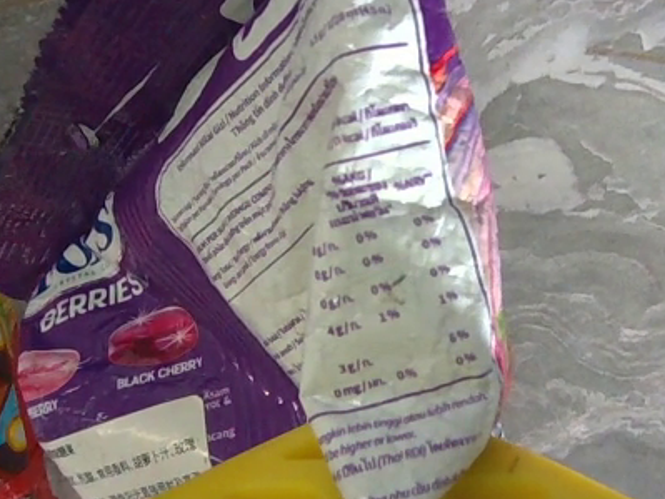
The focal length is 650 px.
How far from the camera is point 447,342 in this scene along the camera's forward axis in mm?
65

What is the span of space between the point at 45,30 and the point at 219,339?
0.123 m

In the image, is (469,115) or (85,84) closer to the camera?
(469,115)

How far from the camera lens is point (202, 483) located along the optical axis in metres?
0.075

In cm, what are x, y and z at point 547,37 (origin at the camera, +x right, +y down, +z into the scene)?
(5.4, -5.3, 15.8)

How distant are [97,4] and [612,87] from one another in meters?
0.126

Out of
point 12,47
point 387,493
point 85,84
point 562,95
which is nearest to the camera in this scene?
point 387,493

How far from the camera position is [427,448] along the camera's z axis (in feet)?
0.211

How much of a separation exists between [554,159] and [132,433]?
11.6 cm

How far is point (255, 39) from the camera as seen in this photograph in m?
0.085

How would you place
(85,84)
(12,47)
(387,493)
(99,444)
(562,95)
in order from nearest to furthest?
(387,493)
(85,84)
(99,444)
(562,95)
(12,47)

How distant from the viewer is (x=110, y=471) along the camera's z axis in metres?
0.120

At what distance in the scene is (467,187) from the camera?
0.068m

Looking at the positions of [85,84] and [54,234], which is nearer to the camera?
[85,84]

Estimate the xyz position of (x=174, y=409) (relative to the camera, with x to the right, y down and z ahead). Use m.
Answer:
(-0.027, 0.027, 0.114)

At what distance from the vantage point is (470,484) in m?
0.072

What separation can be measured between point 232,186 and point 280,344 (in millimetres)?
24

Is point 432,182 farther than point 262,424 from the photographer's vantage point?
No

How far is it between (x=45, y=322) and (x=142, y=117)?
51 mm

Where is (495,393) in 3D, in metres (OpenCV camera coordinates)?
(0.017, 0.014, 0.066)

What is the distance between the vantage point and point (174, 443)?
115mm

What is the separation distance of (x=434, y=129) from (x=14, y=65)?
0.163 meters

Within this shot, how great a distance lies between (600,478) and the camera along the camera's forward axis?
6.91 inches
